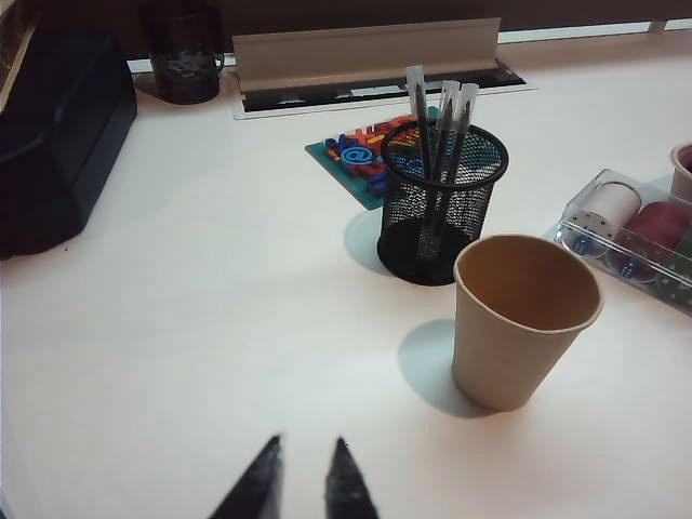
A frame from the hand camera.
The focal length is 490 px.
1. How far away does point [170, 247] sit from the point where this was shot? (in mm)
The depth is 414mm.
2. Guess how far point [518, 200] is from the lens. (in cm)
Roughly 47.1cm.
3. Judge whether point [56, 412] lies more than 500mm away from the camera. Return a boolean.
False
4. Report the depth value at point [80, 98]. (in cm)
Estimated at 42.9cm.
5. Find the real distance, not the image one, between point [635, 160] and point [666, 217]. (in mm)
Estimated: 165mm.
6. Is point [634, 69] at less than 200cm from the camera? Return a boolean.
True
